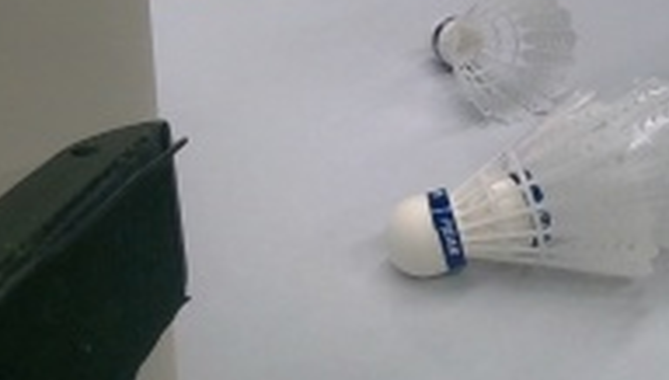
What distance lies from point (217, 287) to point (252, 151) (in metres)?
0.09

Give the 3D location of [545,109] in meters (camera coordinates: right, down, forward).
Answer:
(0.100, -0.038, 0.348)

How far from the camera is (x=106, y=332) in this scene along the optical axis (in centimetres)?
7.9

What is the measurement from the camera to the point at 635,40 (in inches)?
16.92

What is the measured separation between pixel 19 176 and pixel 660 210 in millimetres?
192

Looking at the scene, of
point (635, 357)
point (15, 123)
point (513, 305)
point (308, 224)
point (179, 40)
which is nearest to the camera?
point (15, 123)

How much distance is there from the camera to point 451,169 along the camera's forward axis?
0.30 meters

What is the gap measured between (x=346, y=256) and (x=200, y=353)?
5.9 centimetres

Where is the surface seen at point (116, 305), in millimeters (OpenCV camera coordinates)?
(-21, 11, 80)

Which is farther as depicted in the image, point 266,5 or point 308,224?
point 266,5

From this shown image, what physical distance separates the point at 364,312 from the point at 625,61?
0.25 metres

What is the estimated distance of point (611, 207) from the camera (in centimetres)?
23.0

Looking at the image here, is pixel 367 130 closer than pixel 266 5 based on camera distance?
Yes

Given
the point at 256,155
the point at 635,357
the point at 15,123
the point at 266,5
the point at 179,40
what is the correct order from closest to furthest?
the point at 15,123 < the point at 635,357 < the point at 256,155 < the point at 179,40 < the point at 266,5

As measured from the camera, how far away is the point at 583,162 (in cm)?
23.2

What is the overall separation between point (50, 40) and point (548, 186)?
0.17 meters

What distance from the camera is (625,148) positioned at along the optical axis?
0.750ft

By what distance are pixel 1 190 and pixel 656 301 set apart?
0.655 ft

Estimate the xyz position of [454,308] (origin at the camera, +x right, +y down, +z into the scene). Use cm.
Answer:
(3.8, 3.6, 23.6)

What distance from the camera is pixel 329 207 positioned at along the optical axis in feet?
0.93

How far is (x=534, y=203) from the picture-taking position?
9.19 inches

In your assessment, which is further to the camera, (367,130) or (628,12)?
(628,12)

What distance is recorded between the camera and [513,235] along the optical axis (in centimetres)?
23.6
